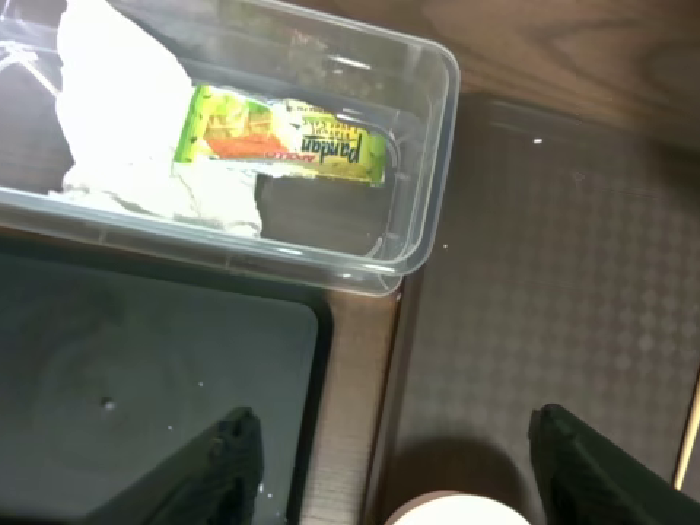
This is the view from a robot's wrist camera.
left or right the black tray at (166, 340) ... left
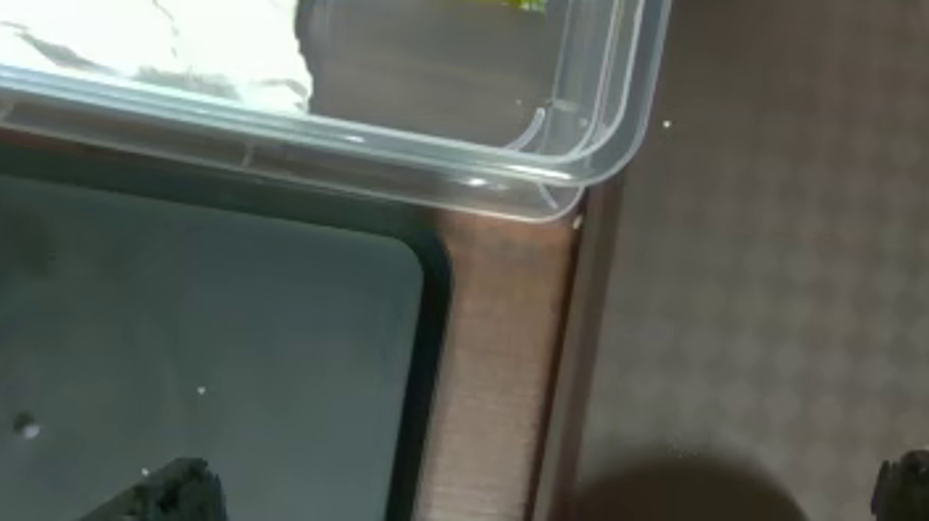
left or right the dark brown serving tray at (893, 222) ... right
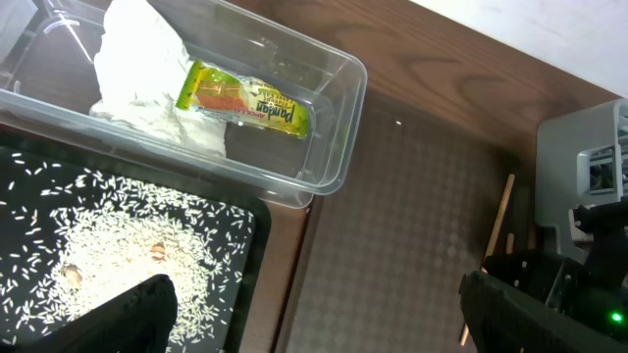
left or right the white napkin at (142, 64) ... left
